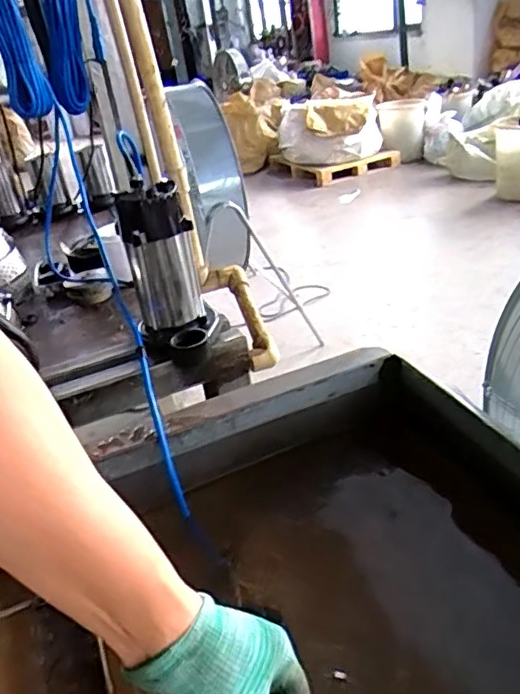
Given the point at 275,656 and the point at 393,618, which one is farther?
the point at 393,618

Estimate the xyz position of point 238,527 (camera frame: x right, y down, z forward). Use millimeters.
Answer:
(-25, 213, 710)

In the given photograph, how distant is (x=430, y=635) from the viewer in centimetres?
61.6

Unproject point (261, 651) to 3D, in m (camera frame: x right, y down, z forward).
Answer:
(0.001, 0.200, 0.401)

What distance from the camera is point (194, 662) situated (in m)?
0.373

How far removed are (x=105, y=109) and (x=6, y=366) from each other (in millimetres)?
967

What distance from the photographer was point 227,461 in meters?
0.744

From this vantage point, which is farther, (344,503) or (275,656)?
(344,503)

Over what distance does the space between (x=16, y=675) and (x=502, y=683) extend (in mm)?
473

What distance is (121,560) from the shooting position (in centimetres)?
36.4

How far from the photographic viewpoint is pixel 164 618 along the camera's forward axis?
369 mm

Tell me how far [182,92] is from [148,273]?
1.634 metres

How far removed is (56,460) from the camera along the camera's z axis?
0.364 m

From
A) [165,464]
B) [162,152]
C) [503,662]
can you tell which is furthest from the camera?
[162,152]

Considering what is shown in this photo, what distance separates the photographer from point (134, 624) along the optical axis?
37.6 centimetres

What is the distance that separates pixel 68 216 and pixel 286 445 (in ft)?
3.679

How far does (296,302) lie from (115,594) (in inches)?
82.09

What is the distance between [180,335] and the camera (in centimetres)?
82.2

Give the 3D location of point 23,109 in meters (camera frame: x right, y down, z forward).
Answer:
(-0.386, -0.388, 0.925)

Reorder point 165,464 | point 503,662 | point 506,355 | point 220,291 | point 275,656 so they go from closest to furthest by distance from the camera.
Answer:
point 275,656
point 503,662
point 165,464
point 506,355
point 220,291

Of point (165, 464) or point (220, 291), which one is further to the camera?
point (220, 291)

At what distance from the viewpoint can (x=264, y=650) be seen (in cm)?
40.4

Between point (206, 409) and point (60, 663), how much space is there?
1.067ft
